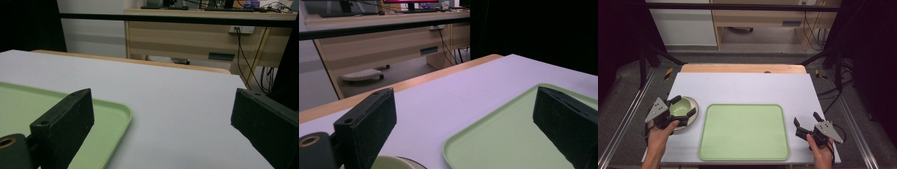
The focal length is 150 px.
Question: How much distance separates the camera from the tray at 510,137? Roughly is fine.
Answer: I'd estimate 281 mm.

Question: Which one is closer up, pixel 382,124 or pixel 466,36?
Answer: The closer one is pixel 382,124.

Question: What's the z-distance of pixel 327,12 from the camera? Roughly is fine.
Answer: Approximately 1406 mm.

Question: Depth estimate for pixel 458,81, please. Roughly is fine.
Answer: Maybe 484 mm.

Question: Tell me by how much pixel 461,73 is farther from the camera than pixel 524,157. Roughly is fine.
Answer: Around 289 mm deeper.

